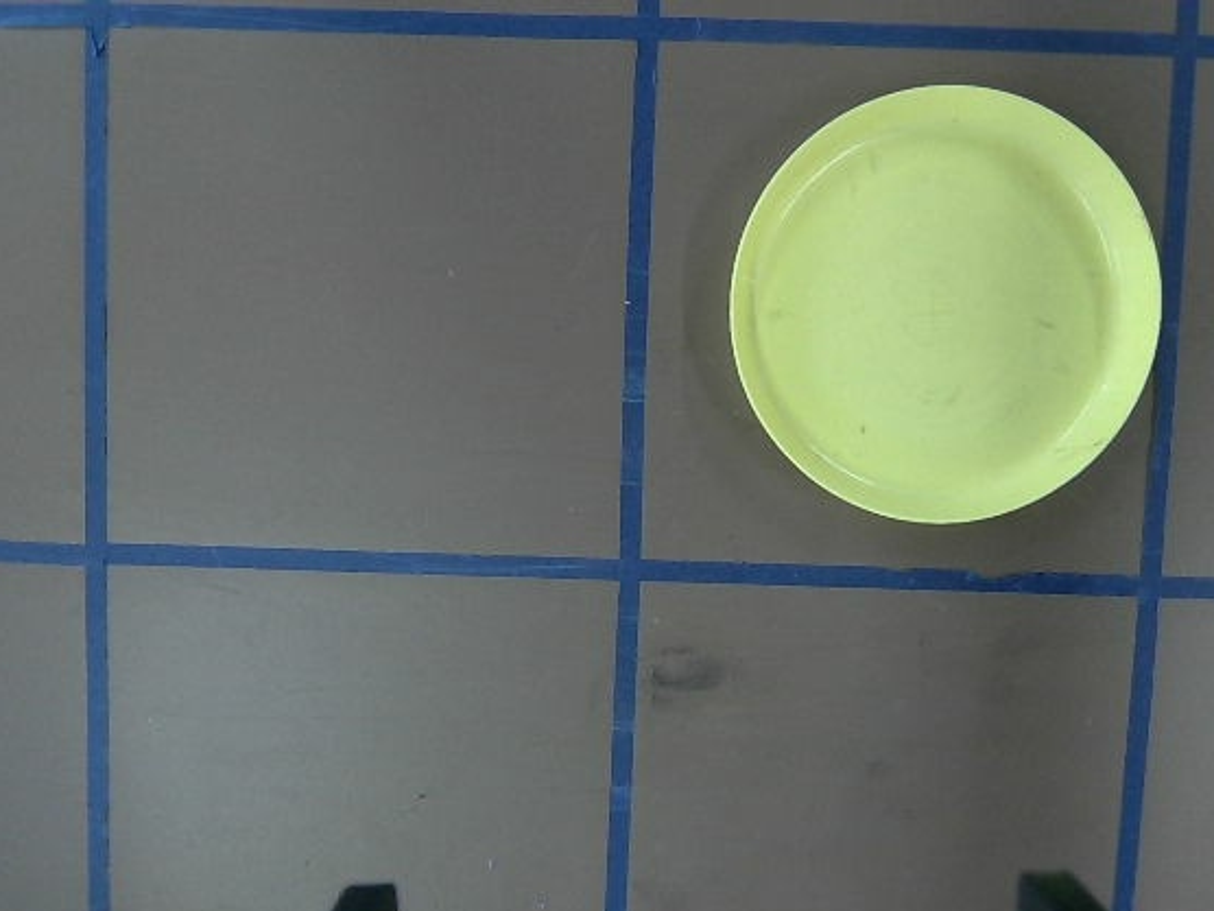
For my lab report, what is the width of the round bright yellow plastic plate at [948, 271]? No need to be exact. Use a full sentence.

Measured across, the round bright yellow plastic plate at [948, 271] comes to 7 inches.

